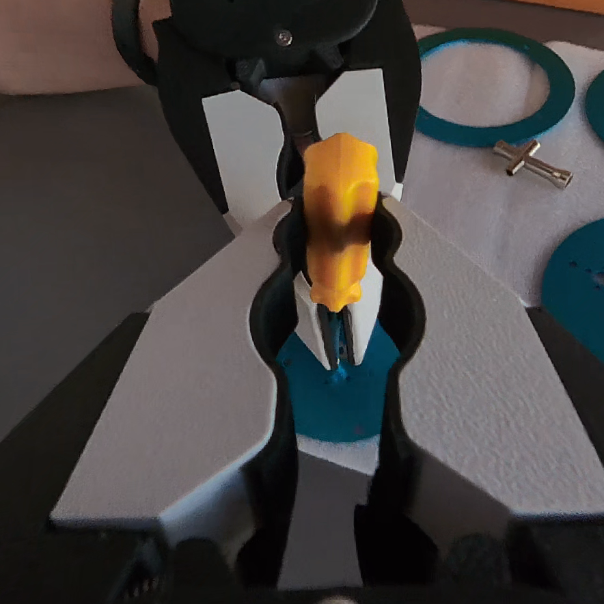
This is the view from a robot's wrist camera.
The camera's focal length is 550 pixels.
Input: Give me the depth of the point at x=585, y=33.
Output: around 36.3 centimetres
Input: Estimate depth: the point at x=281, y=564.
Output: around 21.9 centimetres
Input: Is the point at x=278, y=378 at less than 20 centimetres from the camera?
Output: yes
Input: Depth estimate for the point at x=241, y=360, please.
Output: around 8.7 centimetres
Input: Which of these is closer to the viewer: the point at x=581, y=546 or the point at x=511, y=89?
Output: the point at x=581, y=546
